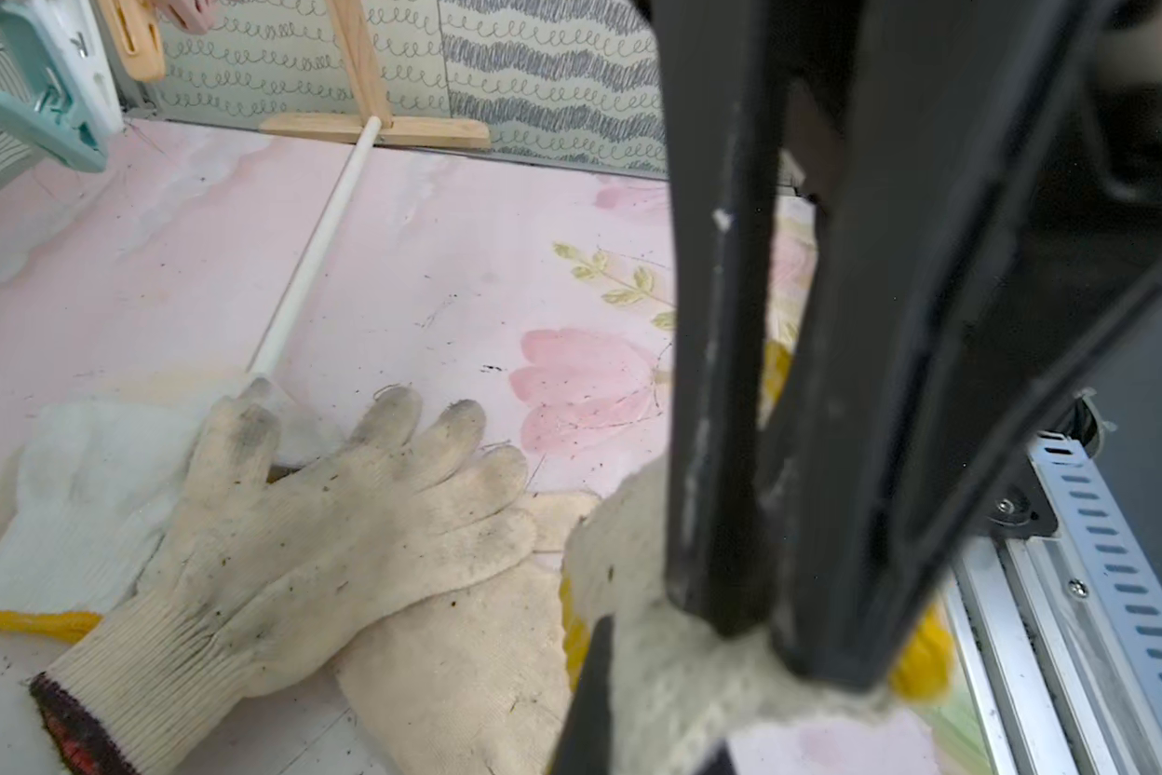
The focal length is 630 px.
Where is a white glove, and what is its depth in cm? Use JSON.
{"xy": [311, 554], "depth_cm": 30.5}
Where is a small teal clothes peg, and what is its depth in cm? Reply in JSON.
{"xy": [50, 128], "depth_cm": 21.0}
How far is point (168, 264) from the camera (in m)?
0.466
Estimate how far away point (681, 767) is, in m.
0.064
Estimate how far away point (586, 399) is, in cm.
41.6
